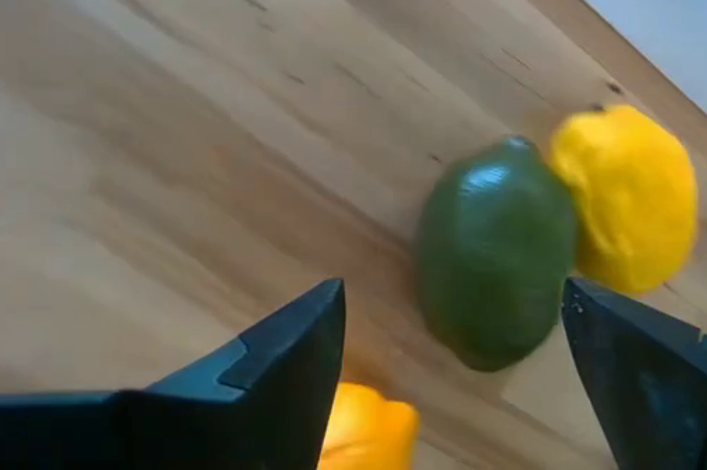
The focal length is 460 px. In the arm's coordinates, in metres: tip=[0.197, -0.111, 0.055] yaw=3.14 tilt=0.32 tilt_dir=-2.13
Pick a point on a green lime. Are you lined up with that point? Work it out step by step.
Green lime: at (493, 275)
Where the gripper would land: (435, 269)
Gap right in the image ≈ 0.016 m
Gap up in the image ≈ 0.000 m
Image right, in the arm's axes = (cos(yaw), sin(yaw)) = (cos(3.14), sin(3.14)) = (-1.000, 0.002)
Image up, in the arm's axes = (-sin(yaw), cos(yaw)) = (-0.002, -1.000)
Move = gap right × image right + gap up × image up = 0.016 × (-1.000, 0.002) + 0.000 × (-0.002, -1.000) = (-0.016, 0.000) m
Target = tip + move = (0.197, -0.111) + (-0.016, 0.000) = (0.181, -0.111) m
Distance to move = √((-0.016)² + 0.000²) = 0.016 m
Lined up (within 0.02 m)? 0.016 < 0.02, so yes
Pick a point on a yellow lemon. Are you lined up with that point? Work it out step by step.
Yellow lemon: at (634, 196)
Where the gripper would land: (435, 269)
Gap right in the image ≈ 0.061 m
Gap up in the image ≈ 0.023 m
Image right, in the arm's axes = (cos(yaw), sin(yaw)) = (cos(3.14), sin(3.14)) = (-1.000, 0.002)
Image up, in the arm's axes = (-sin(yaw), cos(yaw)) = (-0.002, -1.000)
Move = gap right × image right + gap up × image up = 0.061 × (-1.000, 0.002) + 0.023 × (-0.002, -1.000) = (-0.061, -0.023) m
Target = tip + move = (0.197, -0.111) + (-0.061, -0.023) = (0.136, -0.134) m
Distance to move = √((-0.061)² + (-0.023)²) = 0.065 m
Lined up (within 0.02 m)? 0.065 ≥ 0.02, so no
